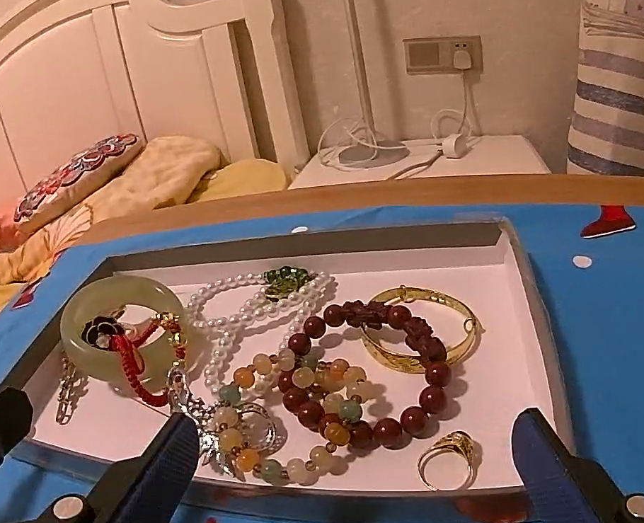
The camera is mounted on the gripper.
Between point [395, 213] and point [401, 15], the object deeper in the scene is point [401, 15].
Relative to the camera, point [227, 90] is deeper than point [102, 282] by 753 mm.
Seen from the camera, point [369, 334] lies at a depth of 216 mm.
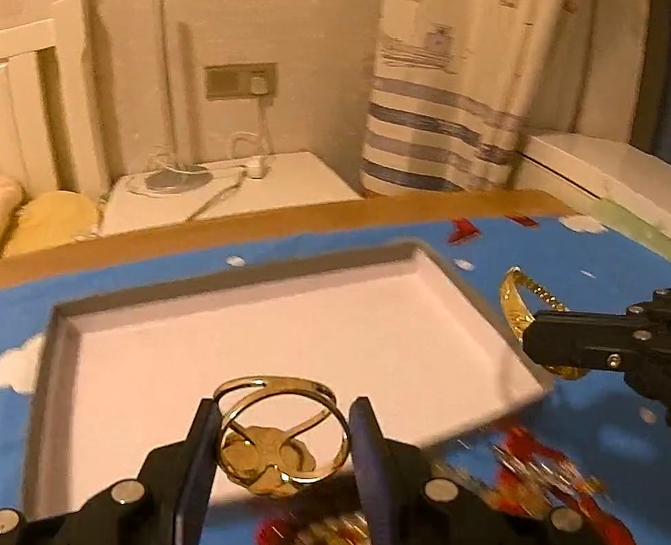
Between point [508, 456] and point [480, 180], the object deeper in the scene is point [480, 180].
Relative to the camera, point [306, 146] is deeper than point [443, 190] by 242 mm.
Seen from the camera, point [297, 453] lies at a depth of 126 mm.
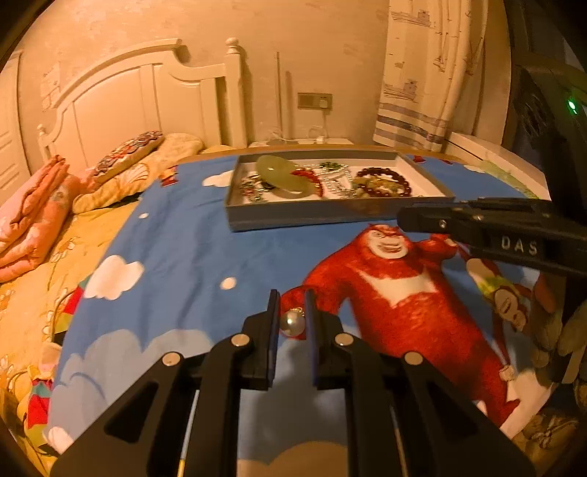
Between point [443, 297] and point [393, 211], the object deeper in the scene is point [393, 211].
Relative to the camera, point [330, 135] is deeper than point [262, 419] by 988 mm.
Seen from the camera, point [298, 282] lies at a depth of 186 mm.
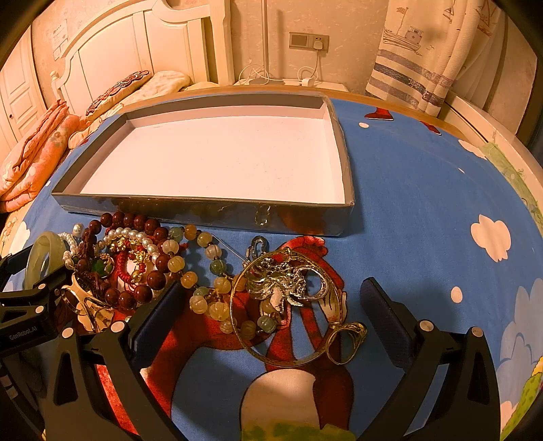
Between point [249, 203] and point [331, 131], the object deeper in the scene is point [331, 131].
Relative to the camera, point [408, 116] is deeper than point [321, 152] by 75 mm.
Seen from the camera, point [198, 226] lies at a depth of 137 mm.
